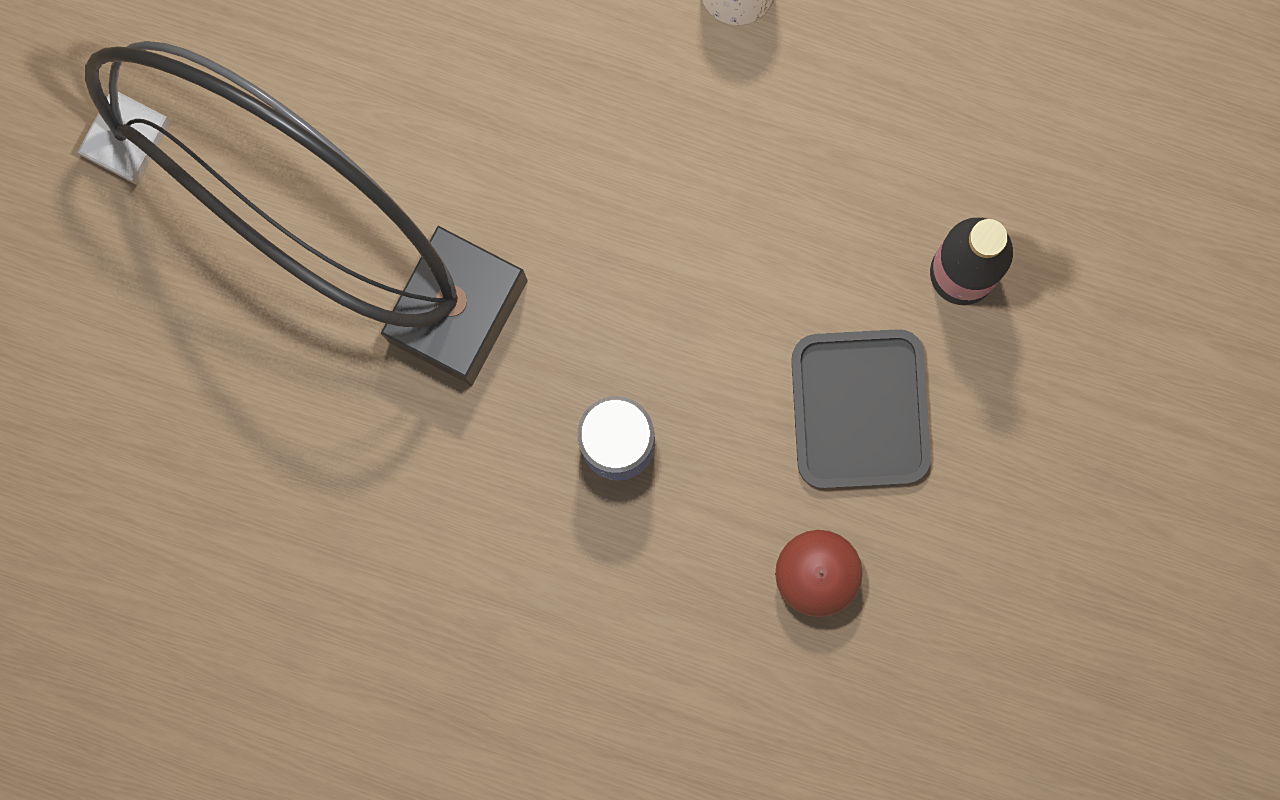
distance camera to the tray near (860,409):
2.76 meters
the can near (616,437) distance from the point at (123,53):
0.52 meters
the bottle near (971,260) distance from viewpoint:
2.59 meters
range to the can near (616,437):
2.64 meters
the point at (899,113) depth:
2.78 meters
